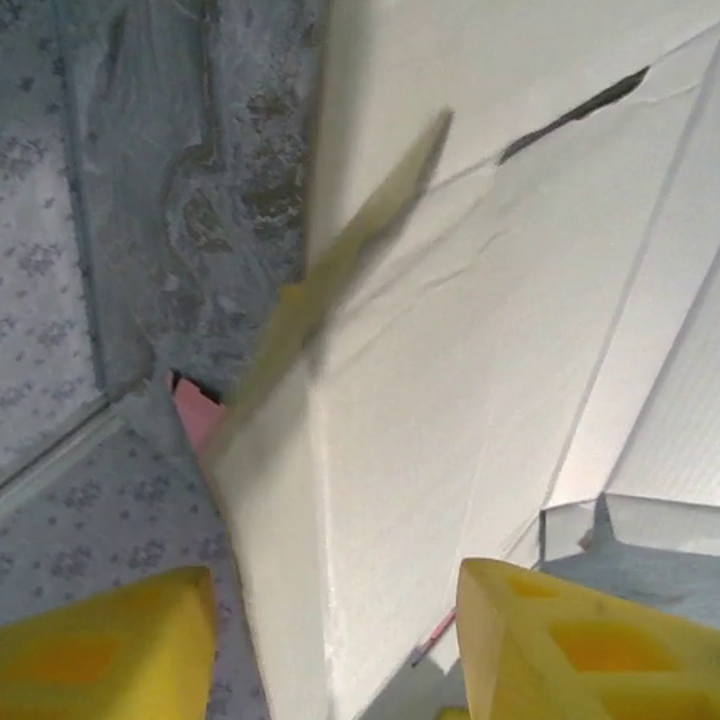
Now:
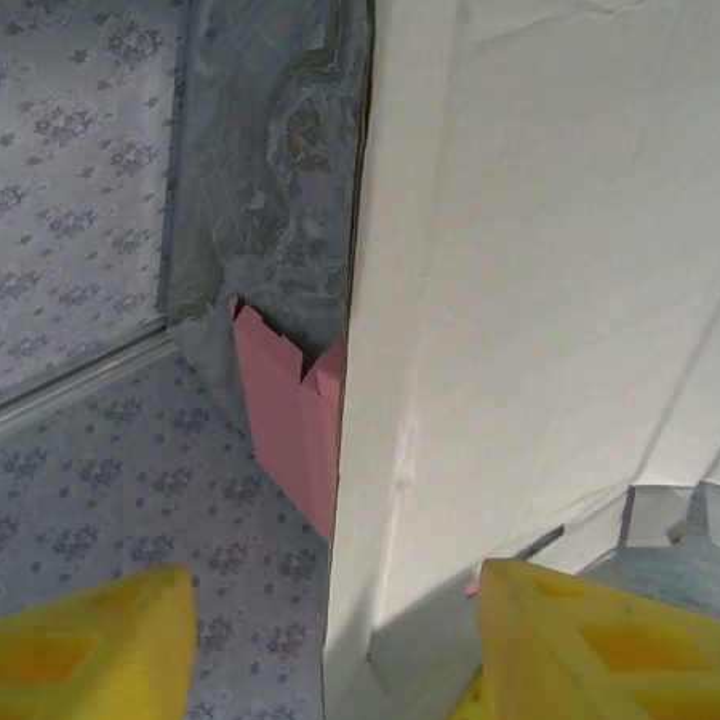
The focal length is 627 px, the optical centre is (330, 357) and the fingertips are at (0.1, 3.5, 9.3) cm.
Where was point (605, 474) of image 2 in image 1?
[520, 510]
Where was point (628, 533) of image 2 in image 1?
[545, 550]
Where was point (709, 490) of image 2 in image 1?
[609, 500]
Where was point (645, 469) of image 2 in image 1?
[552, 495]
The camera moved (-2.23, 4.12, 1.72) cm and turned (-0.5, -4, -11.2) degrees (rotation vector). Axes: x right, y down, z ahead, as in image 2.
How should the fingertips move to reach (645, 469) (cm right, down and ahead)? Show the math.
Same point in image 1: (552, 495)
Lens distortion: small
Corrected for the turn = (552, 495) rotated by (0.5, 4, 11.2) degrees = (570, 539)
Shift in x = 570 − 645 = -75 px
Pixels from centre = 570 − 330 = 240 px
Depth = (focal length × move right − pixels from centre × move ahead) / shift = (627 × (-2.23) − 240 × 1.72) / (-75) = (-1398.21 − 412.8) / (-75) = -1811.01 / (-75) = 24.1 cm
Right of the camera = (x − centre x) × depth / focal length = (645 − 330) × 24.1 / 627 = 12.1 cm
Down from the camera = (y − centre y) × depth / focal length = (469 − 357) × 24.1 / 627 = 4.3 cm
From the fingertips = (right, down, depth) − fingertips = (12.1, 4.3, 24.1) − (0.1, 3.5, 9.3) = (12.0, 0.8, 14.8) cm
Would the fingertips close on that exact spot? no
